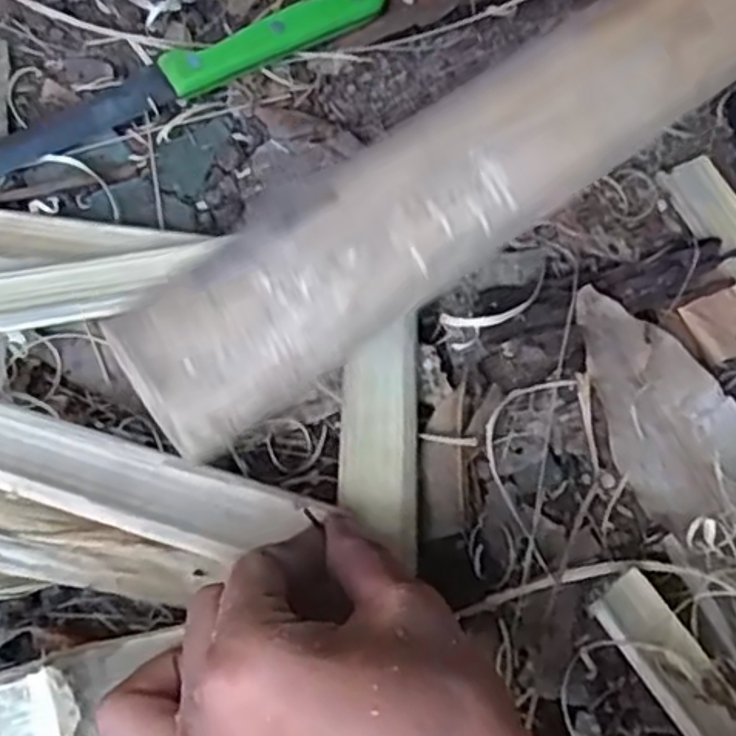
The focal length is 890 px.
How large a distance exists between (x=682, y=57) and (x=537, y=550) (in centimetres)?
18.3

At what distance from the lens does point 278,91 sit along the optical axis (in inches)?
16.06

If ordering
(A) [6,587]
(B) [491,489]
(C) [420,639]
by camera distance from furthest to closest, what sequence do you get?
(B) [491,489] → (A) [6,587] → (C) [420,639]

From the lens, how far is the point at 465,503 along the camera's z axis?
34.4 cm

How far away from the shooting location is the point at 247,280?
0.214 metres

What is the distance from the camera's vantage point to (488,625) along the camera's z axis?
321 millimetres

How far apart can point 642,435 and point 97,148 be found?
10.15 inches

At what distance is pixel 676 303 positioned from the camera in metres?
0.378

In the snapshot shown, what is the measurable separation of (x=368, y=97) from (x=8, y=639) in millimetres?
276

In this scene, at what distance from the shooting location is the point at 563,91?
233mm

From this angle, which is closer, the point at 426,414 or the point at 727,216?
the point at 426,414

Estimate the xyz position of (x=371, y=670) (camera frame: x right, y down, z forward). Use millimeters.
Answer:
(0, 75, 232)

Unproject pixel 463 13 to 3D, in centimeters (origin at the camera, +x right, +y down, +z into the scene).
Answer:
(4.6, -17.2, 41.9)

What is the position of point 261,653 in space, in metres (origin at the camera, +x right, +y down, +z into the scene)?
(-0.027, 0.071, 0.231)

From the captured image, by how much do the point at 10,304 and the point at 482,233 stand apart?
197 mm

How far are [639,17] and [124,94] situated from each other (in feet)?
0.778

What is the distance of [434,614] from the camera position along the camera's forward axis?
9.99 inches

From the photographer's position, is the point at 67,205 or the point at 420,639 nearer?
the point at 420,639

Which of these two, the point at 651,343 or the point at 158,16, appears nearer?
the point at 651,343

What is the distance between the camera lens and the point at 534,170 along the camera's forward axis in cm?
23.4

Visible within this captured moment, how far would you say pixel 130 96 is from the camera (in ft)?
1.276

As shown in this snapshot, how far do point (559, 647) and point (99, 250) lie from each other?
0.230 metres

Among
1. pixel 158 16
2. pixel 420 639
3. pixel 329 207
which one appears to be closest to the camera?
pixel 329 207
